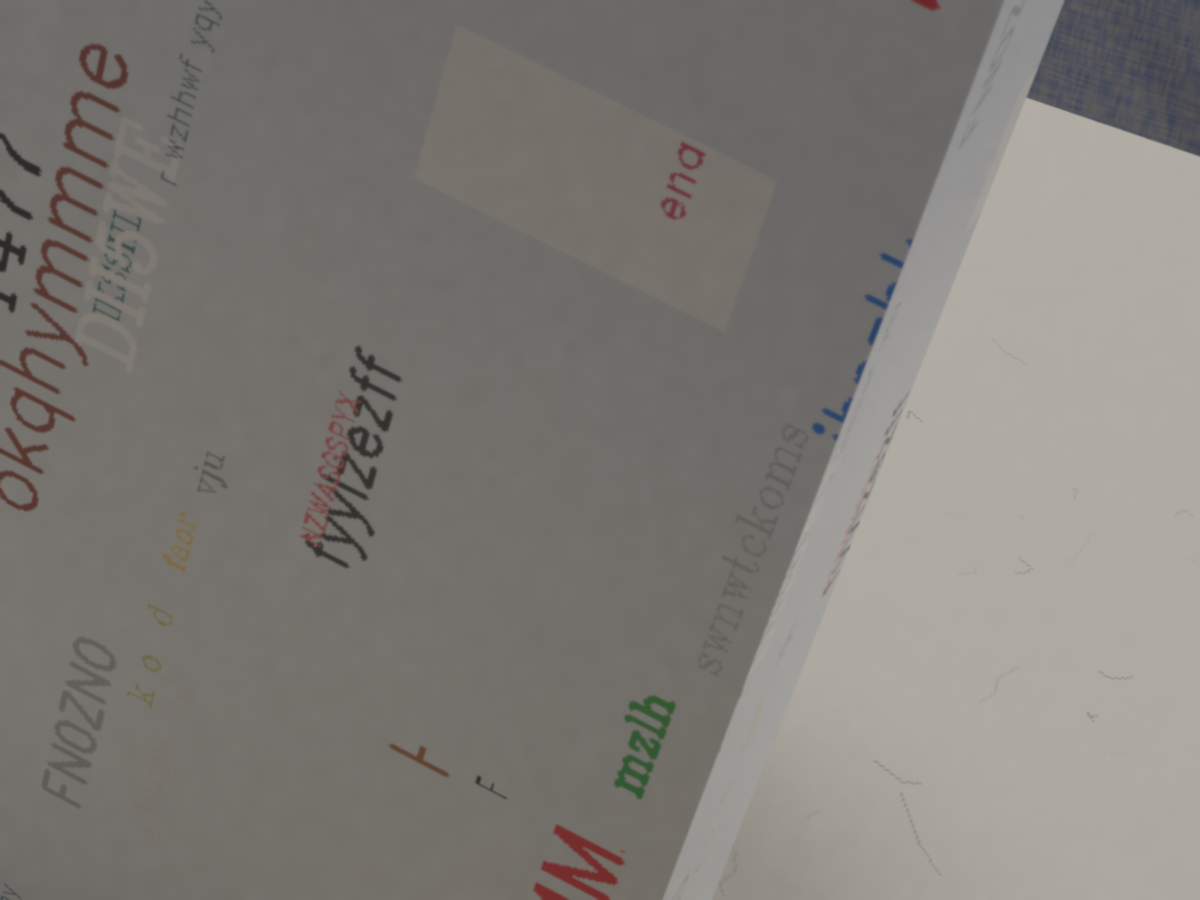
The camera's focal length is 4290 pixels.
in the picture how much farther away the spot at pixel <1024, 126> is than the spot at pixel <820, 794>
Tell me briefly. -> Estimated 17.2cm.
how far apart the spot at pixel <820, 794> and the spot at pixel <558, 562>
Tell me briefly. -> Just about 18.7cm.
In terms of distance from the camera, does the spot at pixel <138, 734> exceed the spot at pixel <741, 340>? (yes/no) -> yes
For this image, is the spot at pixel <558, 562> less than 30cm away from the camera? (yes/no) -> no
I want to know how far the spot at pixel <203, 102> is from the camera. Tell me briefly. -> I'd say 62.7cm.
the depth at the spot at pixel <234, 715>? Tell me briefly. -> 69.8cm or so.
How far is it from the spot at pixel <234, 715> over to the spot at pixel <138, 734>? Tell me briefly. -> That's roughly 2.1cm.
